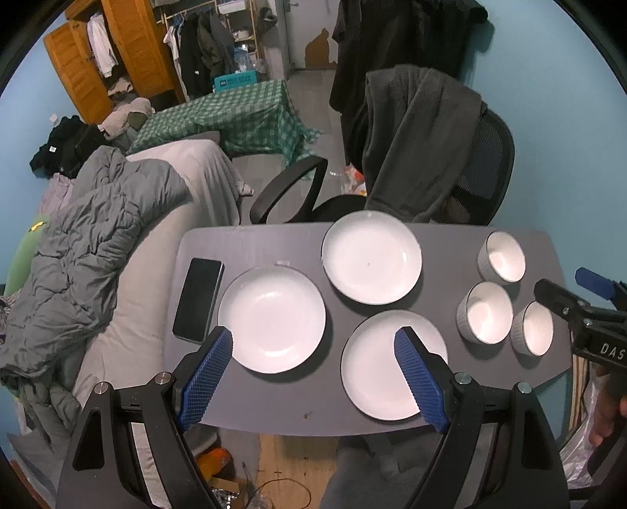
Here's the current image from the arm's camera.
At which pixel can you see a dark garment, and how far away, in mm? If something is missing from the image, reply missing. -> x=415, y=137, 463 millimetres
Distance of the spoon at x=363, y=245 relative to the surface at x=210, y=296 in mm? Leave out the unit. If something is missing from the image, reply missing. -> missing
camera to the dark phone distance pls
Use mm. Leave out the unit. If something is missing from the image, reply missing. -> 385
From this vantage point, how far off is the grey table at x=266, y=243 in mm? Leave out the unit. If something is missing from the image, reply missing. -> 414
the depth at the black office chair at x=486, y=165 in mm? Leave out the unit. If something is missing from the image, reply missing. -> 404
